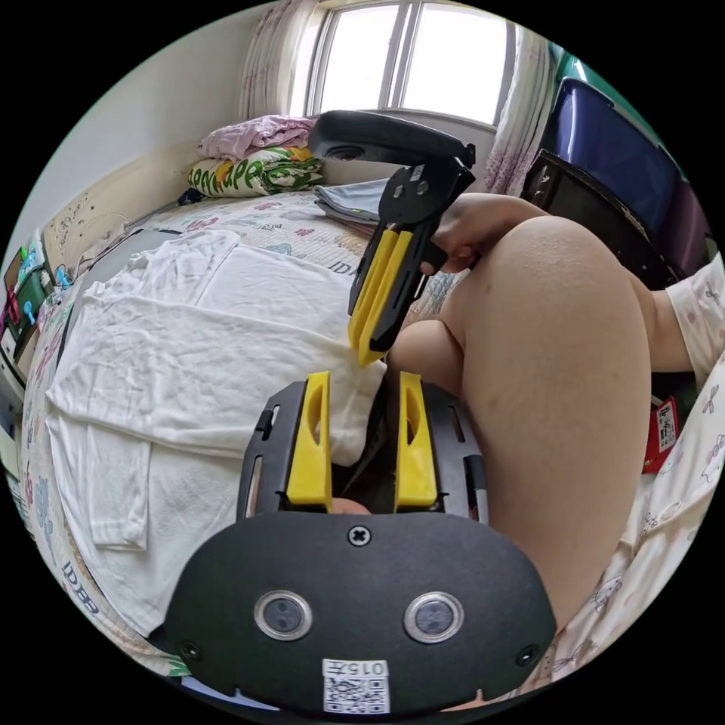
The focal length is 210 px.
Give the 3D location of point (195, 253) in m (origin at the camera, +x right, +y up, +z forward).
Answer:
(-0.389, 0.264, 0.344)

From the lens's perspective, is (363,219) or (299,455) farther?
(363,219)

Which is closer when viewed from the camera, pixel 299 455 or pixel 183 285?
pixel 299 455

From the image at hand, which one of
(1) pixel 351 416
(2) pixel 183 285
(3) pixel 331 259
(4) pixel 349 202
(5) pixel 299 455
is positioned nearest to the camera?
(5) pixel 299 455

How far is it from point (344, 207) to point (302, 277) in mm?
380

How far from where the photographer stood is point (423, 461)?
7.3 centimetres

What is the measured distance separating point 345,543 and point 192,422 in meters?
0.209

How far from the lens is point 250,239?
454 mm

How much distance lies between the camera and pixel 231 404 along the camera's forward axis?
18.7cm

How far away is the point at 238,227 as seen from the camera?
0.526 meters

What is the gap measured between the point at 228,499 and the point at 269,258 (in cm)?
40.3

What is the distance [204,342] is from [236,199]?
1.438 meters

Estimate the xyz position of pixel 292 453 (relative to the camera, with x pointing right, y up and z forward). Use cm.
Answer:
(-2.8, -3.2, 7.5)

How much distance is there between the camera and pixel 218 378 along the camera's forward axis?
0.198 meters

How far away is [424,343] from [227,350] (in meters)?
0.241

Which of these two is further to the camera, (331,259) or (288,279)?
(331,259)

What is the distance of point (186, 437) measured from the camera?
0.514 feet

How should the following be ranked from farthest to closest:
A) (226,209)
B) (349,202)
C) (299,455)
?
(226,209), (349,202), (299,455)

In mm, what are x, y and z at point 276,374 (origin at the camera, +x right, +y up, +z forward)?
(-96, -5, 214)

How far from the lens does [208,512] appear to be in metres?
0.131

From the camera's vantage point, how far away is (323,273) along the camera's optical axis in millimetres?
340

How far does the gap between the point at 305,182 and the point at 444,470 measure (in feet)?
5.813

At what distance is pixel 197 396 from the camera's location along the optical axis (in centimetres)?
18.3
